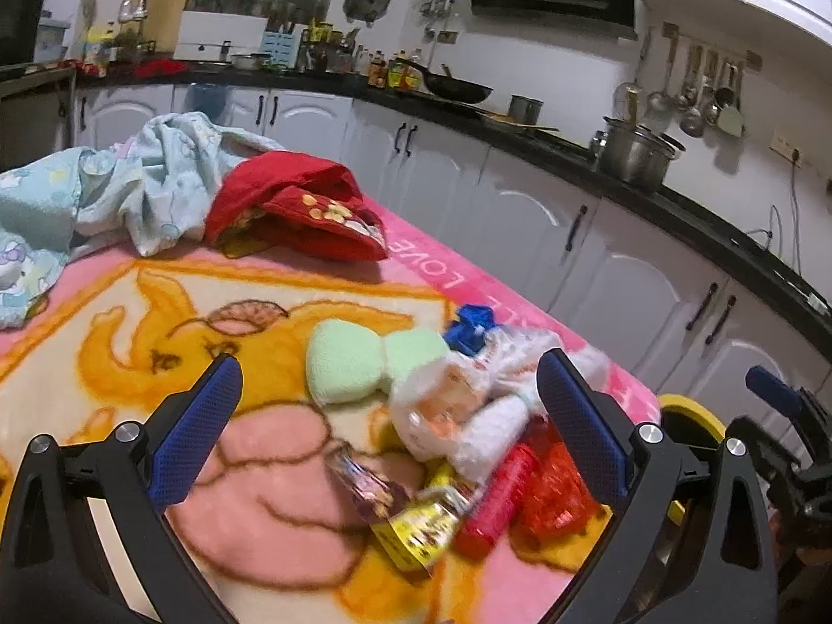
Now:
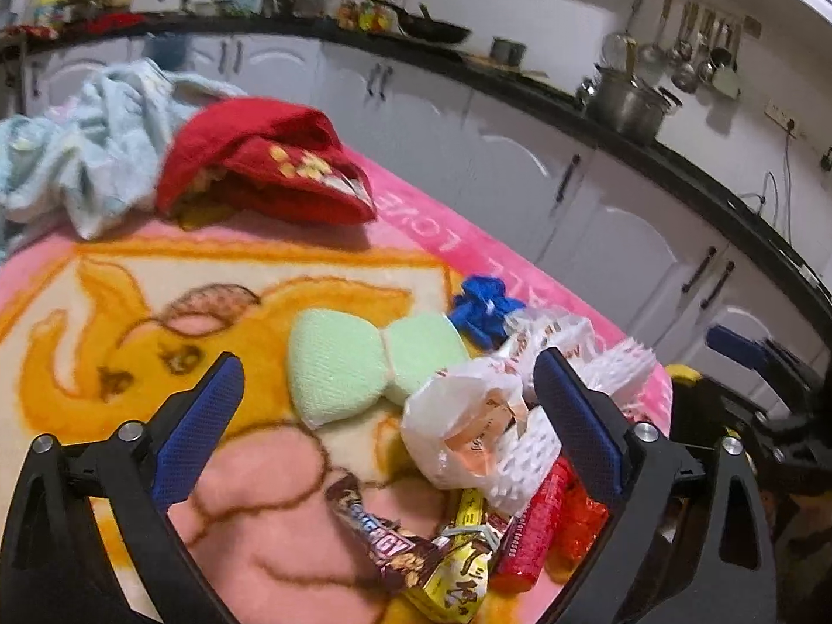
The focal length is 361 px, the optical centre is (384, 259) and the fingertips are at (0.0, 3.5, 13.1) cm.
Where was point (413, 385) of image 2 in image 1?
[400, 376]
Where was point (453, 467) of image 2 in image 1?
[423, 429]
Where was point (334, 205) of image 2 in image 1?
[353, 244]
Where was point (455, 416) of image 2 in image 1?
[424, 386]
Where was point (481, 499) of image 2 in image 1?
[450, 468]
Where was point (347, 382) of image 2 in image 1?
[351, 376]
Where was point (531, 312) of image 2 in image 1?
[507, 329]
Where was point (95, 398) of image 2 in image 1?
[146, 370]
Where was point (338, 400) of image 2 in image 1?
[343, 388]
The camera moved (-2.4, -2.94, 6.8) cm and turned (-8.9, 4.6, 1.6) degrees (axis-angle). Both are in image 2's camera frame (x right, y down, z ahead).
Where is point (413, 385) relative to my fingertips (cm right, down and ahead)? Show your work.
Match in image 1: (400, 376)
Lens distortion: small
With the camera's turn undone = (400, 376) rotated by (8.9, -4.6, -1.6) degrees = (373, 316)
Shift in y = 316 - 385 = -69 px
Pixels from centre = 316 - 259 = 57 px
Depth = (focal length × move down - pixels from centre × move ahead) / shift = (361 × (-2.94) - 57 × 6.8) / (-69) = (-1061.34 - 387.6) / (-69) = -1448.94 / (-69) = 21.0 cm
Right of the camera ≈ 1.8 cm
Down from the camera ≈ 7.7 cm
Offset = (right, down, depth) - fingertips = (1.8, 7.7, 21.0) - (0.0, 3.5, 13.1) = (1.8, 4.2, 7.9) cm
Would closing now pinch that exact spot? no
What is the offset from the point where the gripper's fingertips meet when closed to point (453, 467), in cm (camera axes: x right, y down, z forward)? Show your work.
Match in image 1: (423, 429)
Lens distortion: too large to triangulate
Estimated depth ≈ 15.3 cm
Right of the camera ≈ 3.4 cm
Down from the camera ≈ 10.2 cm
Offset = (right, down, depth) - fingertips = (3.4, 10.2, 15.3) - (0.0, 3.5, 13.1) = (3.4, 6.7, 2.2) cm
Would closing now pinch that exact spot? no
